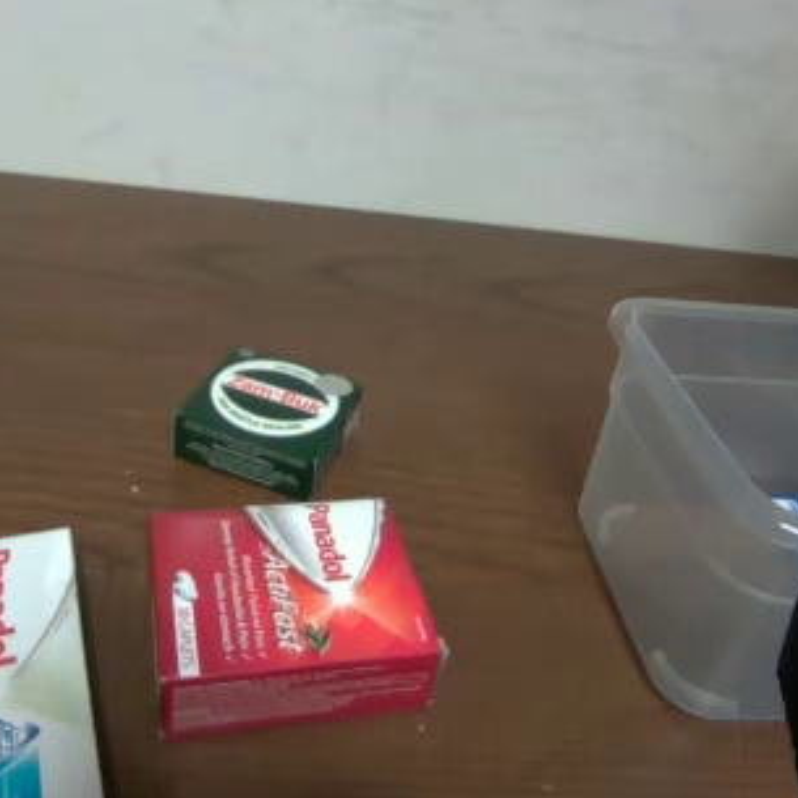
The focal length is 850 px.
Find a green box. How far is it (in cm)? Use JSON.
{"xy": [262, 425], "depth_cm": 35.6}
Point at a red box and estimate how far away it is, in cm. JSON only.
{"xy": [296, 639], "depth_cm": 26.1}
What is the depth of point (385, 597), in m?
0.279
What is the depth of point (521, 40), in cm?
56.4
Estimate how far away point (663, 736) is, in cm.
28.4
